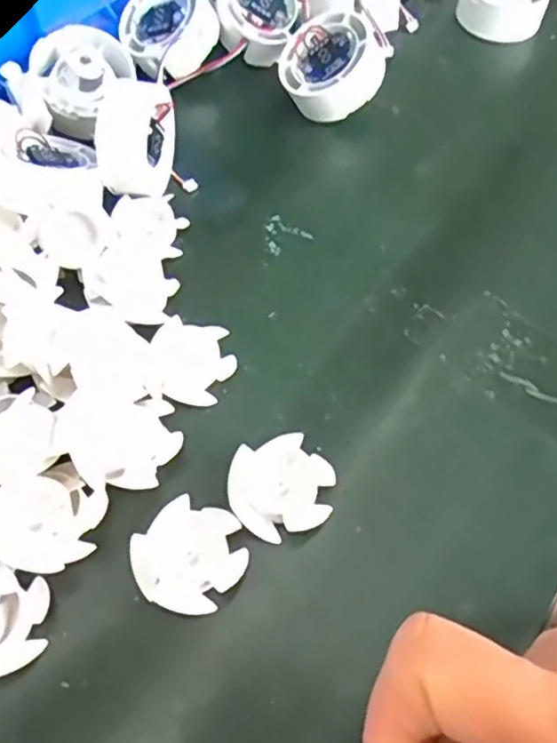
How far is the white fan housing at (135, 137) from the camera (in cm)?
33.6
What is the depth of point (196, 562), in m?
0.247
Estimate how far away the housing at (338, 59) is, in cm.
38.1
